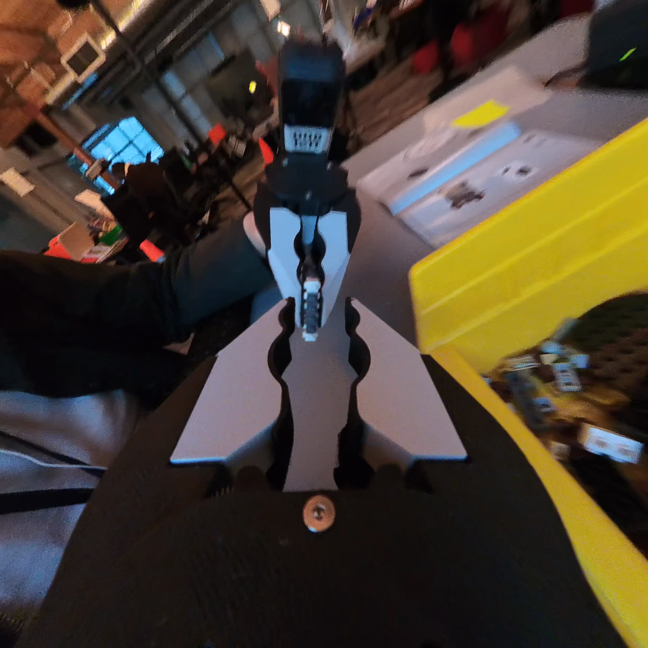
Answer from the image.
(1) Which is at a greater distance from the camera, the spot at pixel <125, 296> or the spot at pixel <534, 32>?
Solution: spot at pixel <534, 32>
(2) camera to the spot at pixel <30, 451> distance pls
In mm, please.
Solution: 253
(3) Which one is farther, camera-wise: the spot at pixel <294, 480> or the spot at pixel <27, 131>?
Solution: spot at pixel <27, 131>
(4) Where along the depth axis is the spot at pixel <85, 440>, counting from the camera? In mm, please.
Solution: 292
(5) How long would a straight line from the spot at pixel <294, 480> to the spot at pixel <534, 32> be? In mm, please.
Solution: 3514
